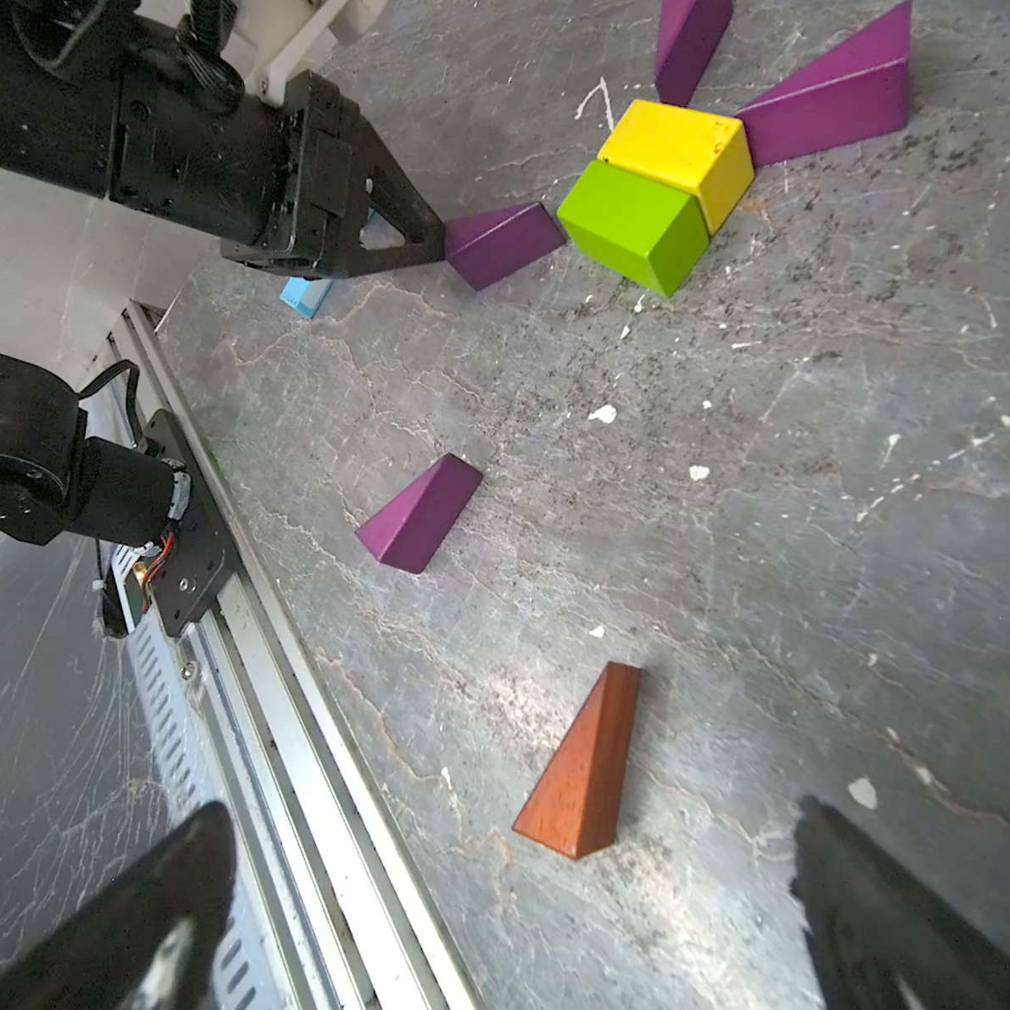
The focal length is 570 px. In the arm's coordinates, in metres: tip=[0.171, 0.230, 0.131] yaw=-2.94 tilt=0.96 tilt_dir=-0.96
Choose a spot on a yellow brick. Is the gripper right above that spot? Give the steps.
Yellow brick: at (675, 145)
Going straight down, the gripper lands at: (707, 792)
Error right in the picture ~ 0.022 m (measured parallel to the ground, though from here the point appears left of the landing spot)
Error up in the picture ~ 0.233 m
Picture right, in the arm's axes = (cos(yaw), sin(yaw)) = (cos(-2.94), sin(-2.94)) = (-0.980, -0.200)
Picture up, in the arm's axes = (-sin(yaw), cos(yaw)) = (0.200, -0.980)
Move = error right * picture right + error up * picture up = 0.022 * (-0.980, -0.200) + 0.233 * (0.200, -0.980) = (0.025, -0.233) m
Target = tip + move = (0.171, 0.230) + (0.025, -0.233) = (0.196, -0.003) m
Distance to move = sqrt(0.025**2 + (-0.233)**2) = 0.234 m
Lined up (within 0.02 m)? 0.234 >= 0.02, so no
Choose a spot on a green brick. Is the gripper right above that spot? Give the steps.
Green brick: at (630, 219)
Going straight down, the gripper lands at: (707, 792)
Error right in the picture ~ -0.001 m
Error up in the picture ~ 0.207 m
Picture right, in the arm's axes = (cos(yaw), sin(yaw)) = (cos(-2.94), sin(-2.94)) = (-0.980, -0.200)
Picture up, in the arm's axes = (-sin(yaw), cos(yaw)) = (0.200, -0.980)
Move = error right * picture right + error up * picture up = -0.001 * (-0.980, -0.200) + 0.207 * (0.200, -0.980) = (0.042, -0.203) m
Target = tip + move = (0.171, 0.230) + (0.042, -0.203) = (0.213, 0.027) m
Distance to move = sqrt(0.042**2 + (-0.203)**2) = 0.207 m
Lined up (within 0.02 m)? 0.207 >= 0.02, so no
